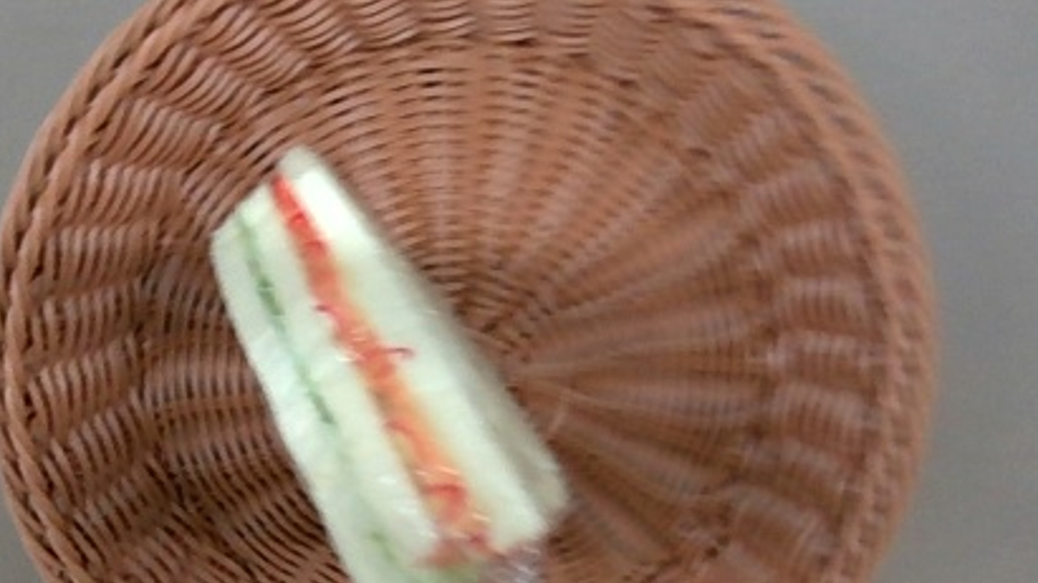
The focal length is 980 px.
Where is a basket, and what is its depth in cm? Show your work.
Location: (715, 223)
Opposite edges: (48, 579), (865, 110)
Span in the image = √((865 − 48)² + (579 − 110)²) = 942 px
Real span ≈ 29.0 cm
Distance from the camera = focal length × real span ÷ span in the image = 980 × 29.0 ÷ 942 = 30.2 cm
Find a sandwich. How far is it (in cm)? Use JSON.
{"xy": [382, 397], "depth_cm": 25.7}
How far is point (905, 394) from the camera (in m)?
0.299
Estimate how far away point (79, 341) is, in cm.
31.7
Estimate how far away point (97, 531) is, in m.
0.324
